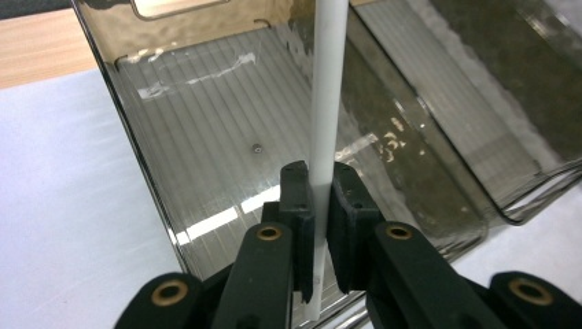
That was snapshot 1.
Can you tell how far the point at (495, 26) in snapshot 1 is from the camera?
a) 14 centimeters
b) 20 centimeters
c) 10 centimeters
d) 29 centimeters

d

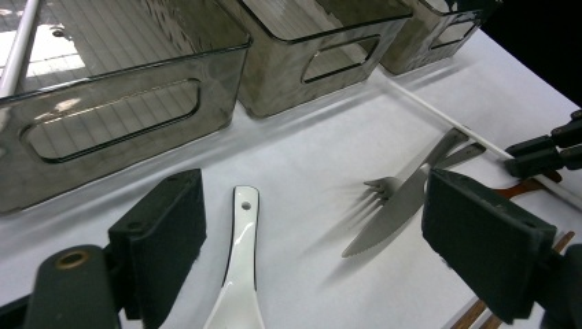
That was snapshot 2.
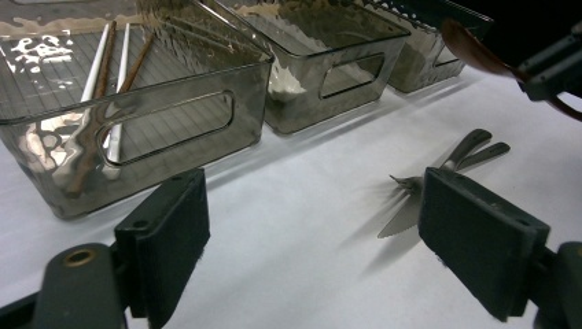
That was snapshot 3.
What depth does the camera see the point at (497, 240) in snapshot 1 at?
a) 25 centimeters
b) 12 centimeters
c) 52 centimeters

a

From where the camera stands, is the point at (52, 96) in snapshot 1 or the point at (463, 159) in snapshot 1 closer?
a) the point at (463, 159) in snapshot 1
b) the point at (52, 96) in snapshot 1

a

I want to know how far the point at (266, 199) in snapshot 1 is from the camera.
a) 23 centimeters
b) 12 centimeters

a

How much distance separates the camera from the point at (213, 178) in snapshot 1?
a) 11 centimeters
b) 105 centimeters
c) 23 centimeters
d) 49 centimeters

c

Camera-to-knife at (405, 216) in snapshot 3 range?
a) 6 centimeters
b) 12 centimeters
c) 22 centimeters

c

